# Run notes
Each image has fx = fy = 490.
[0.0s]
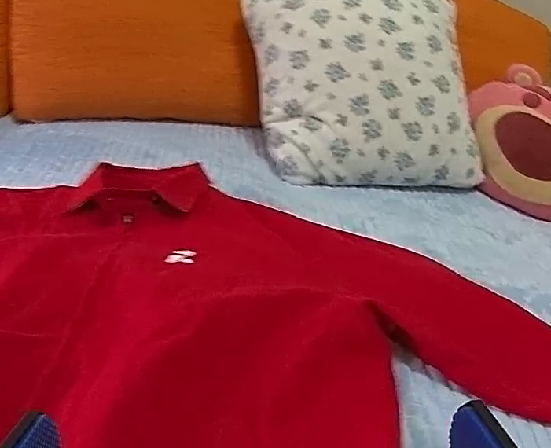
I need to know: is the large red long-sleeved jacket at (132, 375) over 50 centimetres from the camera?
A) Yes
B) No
B
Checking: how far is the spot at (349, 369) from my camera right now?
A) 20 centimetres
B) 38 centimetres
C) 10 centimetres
B
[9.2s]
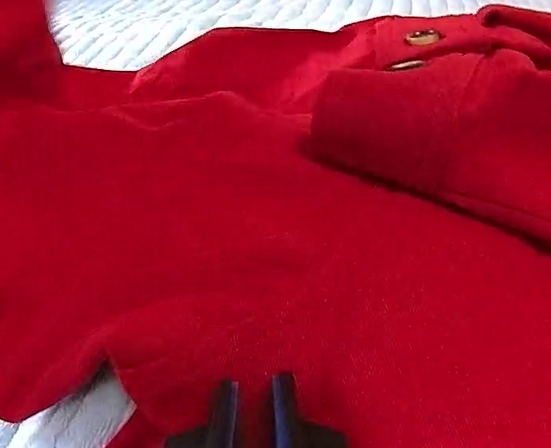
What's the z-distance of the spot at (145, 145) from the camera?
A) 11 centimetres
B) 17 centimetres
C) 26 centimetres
B
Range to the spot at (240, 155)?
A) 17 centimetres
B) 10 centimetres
A
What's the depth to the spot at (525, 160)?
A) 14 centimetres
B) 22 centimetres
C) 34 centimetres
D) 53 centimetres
A
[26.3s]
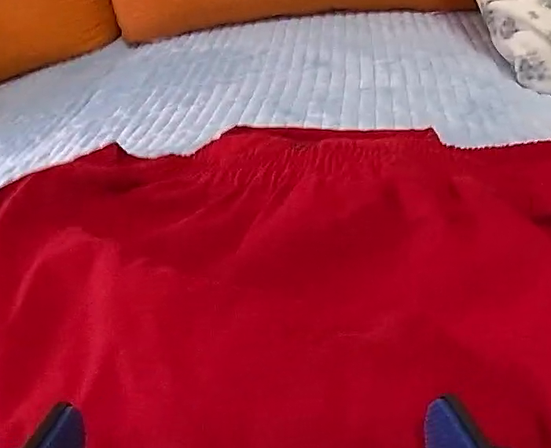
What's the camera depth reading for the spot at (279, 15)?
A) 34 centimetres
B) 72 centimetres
B
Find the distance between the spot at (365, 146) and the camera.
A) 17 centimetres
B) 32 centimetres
B
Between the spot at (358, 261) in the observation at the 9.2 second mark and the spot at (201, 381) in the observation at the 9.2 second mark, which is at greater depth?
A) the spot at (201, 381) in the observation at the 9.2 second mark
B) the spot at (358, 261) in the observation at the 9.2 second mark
B
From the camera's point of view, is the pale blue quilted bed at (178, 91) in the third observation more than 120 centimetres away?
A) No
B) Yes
A
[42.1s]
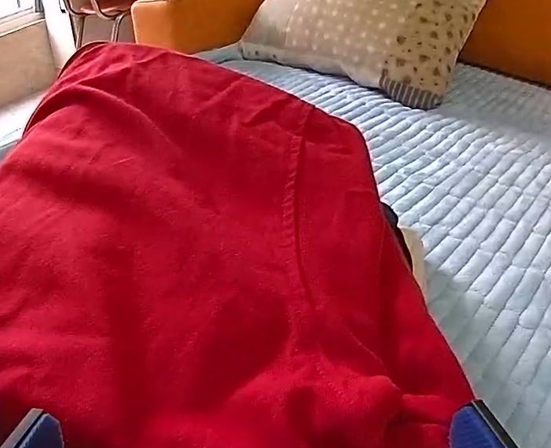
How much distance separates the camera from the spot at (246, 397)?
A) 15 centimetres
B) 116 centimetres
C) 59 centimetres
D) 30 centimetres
A
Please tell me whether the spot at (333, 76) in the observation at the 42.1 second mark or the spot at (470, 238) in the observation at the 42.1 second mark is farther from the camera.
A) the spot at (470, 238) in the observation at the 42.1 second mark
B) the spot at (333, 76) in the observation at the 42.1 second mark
B
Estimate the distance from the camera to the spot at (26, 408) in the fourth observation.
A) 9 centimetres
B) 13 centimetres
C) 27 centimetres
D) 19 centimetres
B
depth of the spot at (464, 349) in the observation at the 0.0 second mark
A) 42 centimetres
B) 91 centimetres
A
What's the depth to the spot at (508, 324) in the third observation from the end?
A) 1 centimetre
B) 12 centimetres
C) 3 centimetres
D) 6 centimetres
B
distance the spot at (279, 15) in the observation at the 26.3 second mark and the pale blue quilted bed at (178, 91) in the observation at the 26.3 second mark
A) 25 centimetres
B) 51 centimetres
A
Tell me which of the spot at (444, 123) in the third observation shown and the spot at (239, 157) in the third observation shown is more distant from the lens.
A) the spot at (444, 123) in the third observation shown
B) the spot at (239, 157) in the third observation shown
A
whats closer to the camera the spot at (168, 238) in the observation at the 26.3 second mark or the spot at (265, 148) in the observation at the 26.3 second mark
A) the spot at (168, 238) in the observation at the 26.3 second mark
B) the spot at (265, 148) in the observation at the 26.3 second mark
A
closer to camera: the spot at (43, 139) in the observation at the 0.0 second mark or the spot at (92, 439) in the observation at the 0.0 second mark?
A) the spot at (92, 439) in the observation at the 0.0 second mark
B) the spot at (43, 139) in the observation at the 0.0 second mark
A
